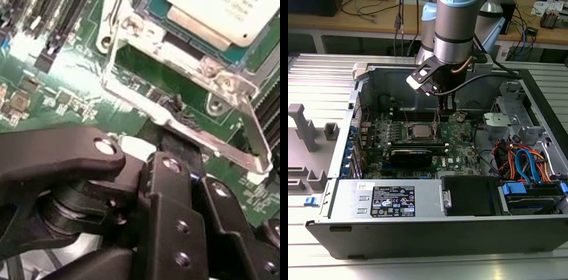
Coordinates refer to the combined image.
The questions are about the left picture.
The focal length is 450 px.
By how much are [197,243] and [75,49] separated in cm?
12.3

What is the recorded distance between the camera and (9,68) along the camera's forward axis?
19.7 cm

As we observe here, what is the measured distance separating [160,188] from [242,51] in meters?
0.098

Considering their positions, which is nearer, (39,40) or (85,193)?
(85,193)

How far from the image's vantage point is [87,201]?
110mm

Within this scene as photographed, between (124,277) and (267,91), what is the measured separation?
0.457 feet

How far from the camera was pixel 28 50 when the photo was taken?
0.175 metres

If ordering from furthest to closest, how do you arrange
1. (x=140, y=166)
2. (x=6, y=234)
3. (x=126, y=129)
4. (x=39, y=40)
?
(x=126, y=129)
(x=39, y=40)
(x=140, y=166)
(x=6, y=234)

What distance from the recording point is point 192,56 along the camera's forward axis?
187mm

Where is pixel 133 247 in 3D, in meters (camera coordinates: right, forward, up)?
(-0.001, 0.098, -0.024)

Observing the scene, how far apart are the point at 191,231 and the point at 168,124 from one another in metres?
0.067

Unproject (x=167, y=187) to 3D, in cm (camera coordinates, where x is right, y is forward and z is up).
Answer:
(0.7, 11.2, -1.2)

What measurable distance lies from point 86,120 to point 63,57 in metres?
0.032

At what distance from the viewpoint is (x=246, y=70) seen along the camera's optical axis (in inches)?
7.66

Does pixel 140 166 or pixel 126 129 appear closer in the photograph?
pixel 140 166

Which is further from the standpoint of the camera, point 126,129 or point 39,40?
point 126,129

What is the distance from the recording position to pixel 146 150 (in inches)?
5.60

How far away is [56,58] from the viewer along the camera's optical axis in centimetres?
19.4

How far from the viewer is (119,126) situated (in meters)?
0.210

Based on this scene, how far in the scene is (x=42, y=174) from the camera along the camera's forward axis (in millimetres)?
95

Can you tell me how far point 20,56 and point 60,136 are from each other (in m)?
0.078

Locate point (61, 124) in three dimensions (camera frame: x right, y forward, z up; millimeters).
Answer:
(-37, 212, 7)

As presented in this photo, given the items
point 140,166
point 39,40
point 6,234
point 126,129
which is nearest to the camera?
point 6,234
